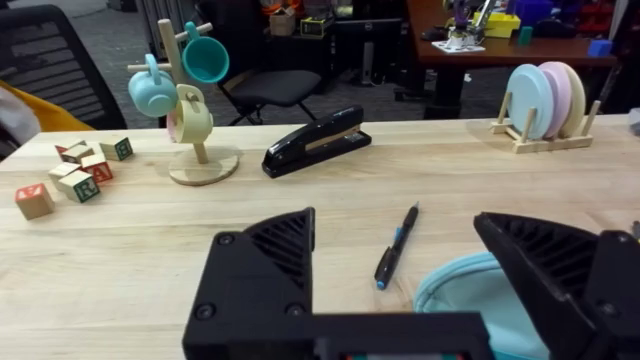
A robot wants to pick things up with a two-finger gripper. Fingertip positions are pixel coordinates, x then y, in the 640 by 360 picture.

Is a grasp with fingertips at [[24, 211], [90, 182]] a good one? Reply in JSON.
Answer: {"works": false, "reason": "blocked"}

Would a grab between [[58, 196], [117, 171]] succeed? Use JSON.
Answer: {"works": true}

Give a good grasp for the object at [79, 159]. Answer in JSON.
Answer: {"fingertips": [[48, 189], [112, 163]]}

